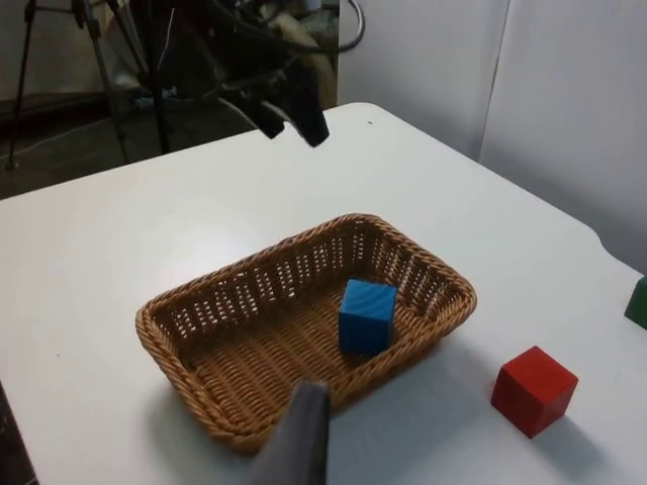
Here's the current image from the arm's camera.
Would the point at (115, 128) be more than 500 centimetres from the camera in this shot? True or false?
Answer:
false
